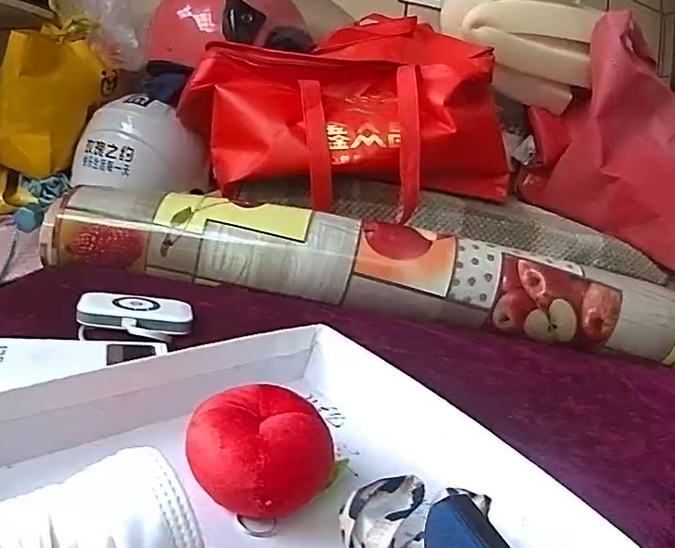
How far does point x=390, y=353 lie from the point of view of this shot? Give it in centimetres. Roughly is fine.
The depth is 51cm.
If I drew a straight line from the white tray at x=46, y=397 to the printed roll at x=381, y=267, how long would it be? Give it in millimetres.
Around 405mm.
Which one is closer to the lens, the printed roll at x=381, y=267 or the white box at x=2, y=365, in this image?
I'd say the white box.
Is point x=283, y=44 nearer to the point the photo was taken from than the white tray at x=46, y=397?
No
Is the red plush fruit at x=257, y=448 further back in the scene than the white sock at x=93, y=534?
Yes
